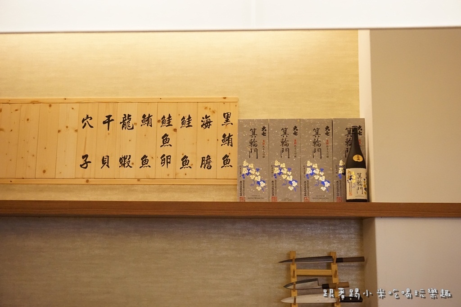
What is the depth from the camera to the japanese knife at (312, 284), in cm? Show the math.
Opposite edges: (284, 285), (349, 284)
Actual span across the line of sight ≈ 33.7 cm
Span in pixels = √((349 - 284)² + (285 - 284)²) = 65 px
Focal length ≈ 510 px
Distance = focal length × actual span / span in pixels = 510 × 33.7 / 65 = 264.4 cm
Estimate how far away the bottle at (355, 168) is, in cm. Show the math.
Opposite edges: (355, 126), (356, 201)
Actual span across the line of sight ≈ 38.9 cm
Span in pixels = √((356 - 355)² + (201 - 126)²) = 75 px
Distance = focal length × actual span / span in pixels = 510 × 38.9 / 75 = 264.5 cm
